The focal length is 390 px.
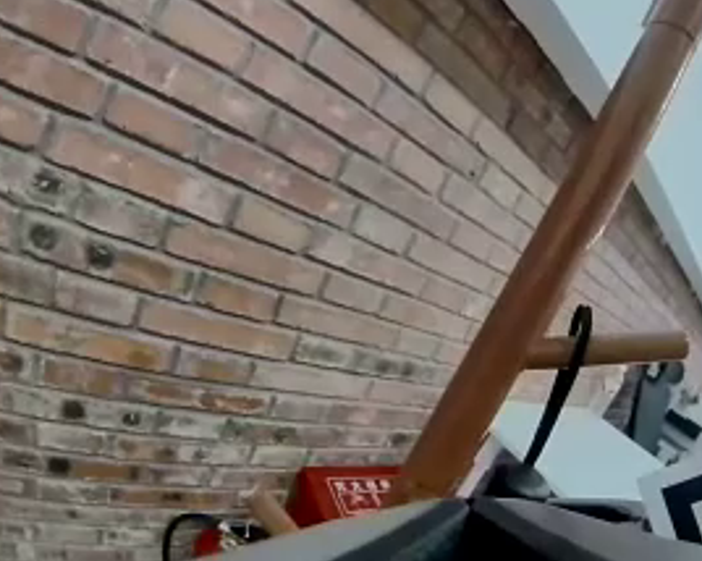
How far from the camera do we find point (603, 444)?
987 millimetres

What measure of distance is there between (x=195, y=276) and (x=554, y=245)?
0.494 meters

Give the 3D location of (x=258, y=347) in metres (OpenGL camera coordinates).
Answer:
(-0.149, -0.104, -0.640)

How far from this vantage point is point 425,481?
20.5cm

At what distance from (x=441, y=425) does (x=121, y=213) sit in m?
0.472

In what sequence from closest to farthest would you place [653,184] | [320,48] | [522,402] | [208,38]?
[208,38]
[320,48]
[653,184]
[522,402]

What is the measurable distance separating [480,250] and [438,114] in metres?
0.285

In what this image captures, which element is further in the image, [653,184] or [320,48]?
[653,184]

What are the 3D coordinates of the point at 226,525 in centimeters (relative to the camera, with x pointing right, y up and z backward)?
(-25.1, -44.3, -67.6)

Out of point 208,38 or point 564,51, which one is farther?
point 564,51

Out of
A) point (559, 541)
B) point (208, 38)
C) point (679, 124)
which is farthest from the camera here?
point (679, 124)

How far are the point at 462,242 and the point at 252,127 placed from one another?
0.420 meters

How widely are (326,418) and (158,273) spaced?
1.332 feet

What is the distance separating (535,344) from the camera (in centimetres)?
18.5

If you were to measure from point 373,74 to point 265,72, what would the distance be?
151mm

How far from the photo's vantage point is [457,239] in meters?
0.723

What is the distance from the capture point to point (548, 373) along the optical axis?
1054 mm

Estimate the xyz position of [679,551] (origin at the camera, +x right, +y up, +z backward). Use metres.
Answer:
(0.065, -0.058, -0.052)

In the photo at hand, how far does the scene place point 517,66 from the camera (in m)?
0.625

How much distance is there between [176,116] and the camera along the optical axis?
18.81 inches

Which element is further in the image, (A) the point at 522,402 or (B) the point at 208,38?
(A) the point at 522,402

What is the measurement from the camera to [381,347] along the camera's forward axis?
29.34 inches

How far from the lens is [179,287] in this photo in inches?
21.89
